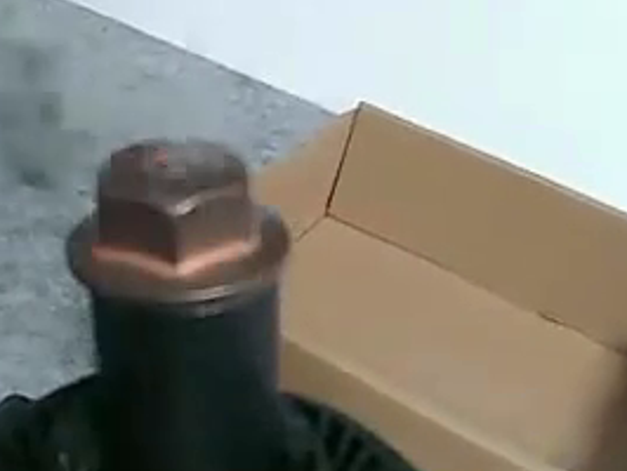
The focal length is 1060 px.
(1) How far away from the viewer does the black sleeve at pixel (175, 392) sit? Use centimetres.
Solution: 10.2 centimetres
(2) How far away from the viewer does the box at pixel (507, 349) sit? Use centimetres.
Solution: 37.3 centimetres
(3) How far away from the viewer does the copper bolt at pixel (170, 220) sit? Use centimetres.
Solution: 9.5 centimetres
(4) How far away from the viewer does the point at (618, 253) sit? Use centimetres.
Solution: 36.9 centimetres
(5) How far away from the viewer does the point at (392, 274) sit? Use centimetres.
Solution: 39.4 centimetres
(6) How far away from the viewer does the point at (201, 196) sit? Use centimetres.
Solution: 9.6 centimetres
